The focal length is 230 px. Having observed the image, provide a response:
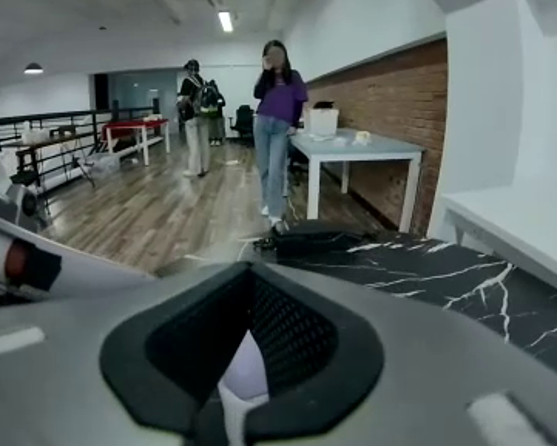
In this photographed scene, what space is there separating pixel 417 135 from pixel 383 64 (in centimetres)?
67.3

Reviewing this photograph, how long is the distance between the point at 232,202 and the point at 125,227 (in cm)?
99.8

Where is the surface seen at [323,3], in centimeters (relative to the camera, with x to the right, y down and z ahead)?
(61.0, -249.4, 192.6)

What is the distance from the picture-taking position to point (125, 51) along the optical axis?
11.834 ft

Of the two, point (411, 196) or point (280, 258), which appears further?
point (411, 196)

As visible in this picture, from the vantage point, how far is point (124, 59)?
369.0 centimetres

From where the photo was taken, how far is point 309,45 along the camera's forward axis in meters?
2.646

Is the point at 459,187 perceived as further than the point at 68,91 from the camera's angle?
No

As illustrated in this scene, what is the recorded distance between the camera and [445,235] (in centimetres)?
62.0

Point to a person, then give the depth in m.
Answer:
[275,124], 1.618 m

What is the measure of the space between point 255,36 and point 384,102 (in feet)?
13.897

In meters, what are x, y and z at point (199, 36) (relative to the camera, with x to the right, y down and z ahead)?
(-1.734, -4.061, 3.844)

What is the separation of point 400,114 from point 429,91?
322 millimetres

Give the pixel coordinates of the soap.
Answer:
(241, 368)

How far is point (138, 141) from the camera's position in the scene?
3905 millimetres

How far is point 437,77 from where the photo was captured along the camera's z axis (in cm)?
102.4

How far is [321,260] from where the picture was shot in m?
0.445

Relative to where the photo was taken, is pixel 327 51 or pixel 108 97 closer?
pixel 327 51

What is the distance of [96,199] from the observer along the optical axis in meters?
2.087
